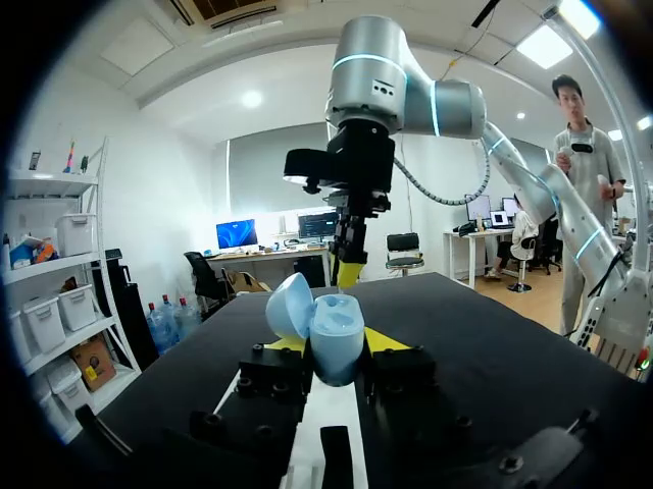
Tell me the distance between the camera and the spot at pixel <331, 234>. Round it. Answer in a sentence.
It's roughly 2.5 m from the lens.

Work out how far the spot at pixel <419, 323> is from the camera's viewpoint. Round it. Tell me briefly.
0.4 m from the camera.

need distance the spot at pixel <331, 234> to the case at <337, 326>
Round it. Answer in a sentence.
That's roughly 2.4 m.

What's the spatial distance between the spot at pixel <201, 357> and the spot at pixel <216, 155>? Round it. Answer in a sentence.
They're about 3.4 m apart.

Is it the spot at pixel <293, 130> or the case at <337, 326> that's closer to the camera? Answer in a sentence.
The case at <337, 326> is closer to the camera.

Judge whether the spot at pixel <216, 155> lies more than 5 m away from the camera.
No

